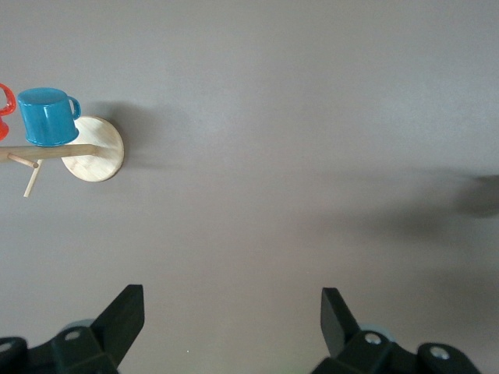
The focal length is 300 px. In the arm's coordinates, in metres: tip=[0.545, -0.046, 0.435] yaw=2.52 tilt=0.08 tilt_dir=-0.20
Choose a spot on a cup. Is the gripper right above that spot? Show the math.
Cup: at (49, 117)
Spot straight below the gripper: (263, 194)
Offset right in the picture ≈ -0.311 m
Offset up in the picture ≈ 0.142 m
Picture right, in the arm's axes = (cos(yaw), sin(yaw)) = (cos(2.52), sin(2.52)) = (-0.813, 0.582)
Picture up, in the arm's axes = (-sin(yaw), cos(yaw)) = (-0.582, -0.813)
Move = offset right * picture right + offset up * picture up = -0.311 * (-0.813, 0.582) + 0.142 * (-0.582, -0.813) = (0.170, -0.296) m
New position = tip + move = (0.545, -0.046) + (0.170, -0.296) = (0.715, -0.342) m
Distance to move = sqrt(0.170^2 + (-0.296)^2) = 0.341 m
Lined up (within 0.02 m)? 0.341 >= 0.02, so no
